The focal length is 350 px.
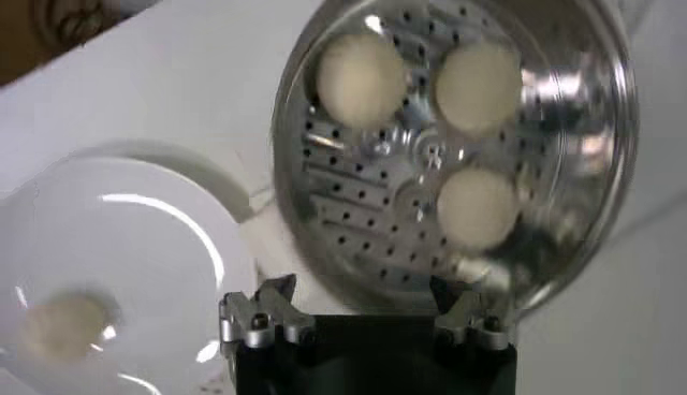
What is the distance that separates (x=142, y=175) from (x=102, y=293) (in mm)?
163

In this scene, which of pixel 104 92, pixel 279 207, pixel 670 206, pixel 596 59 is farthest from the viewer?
pixel 670 206

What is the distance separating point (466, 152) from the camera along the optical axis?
337mm

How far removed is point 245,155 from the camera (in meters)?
0.44

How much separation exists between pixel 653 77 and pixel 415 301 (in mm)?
525

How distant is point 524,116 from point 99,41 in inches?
18.41

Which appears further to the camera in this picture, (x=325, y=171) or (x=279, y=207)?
(x=325, y=171)

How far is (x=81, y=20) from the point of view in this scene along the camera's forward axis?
94.9 centimetres

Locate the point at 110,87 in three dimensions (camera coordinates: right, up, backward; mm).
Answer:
(-275, 129, -404)

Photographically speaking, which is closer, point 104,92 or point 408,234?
point 408,234

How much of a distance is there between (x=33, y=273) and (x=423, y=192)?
1.519 ft

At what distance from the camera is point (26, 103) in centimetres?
39.2

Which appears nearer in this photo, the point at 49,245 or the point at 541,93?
the point at 541,93

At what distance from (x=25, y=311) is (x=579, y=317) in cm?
79.2

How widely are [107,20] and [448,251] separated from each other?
1.11 meters

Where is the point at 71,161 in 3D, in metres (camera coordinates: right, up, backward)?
(-0.310, 0.042, -0.391)

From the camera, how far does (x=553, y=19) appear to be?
29.7cm

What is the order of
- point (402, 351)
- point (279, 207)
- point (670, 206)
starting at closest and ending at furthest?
point (402, 351) → point (279, 207) → point (670, 206)

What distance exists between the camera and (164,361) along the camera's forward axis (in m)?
0.47

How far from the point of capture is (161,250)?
0.44 metres

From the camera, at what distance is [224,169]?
442 millimetres

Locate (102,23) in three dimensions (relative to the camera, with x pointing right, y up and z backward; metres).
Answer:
(-0.674, 0.484, -0.958)

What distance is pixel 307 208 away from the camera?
1.045 feet
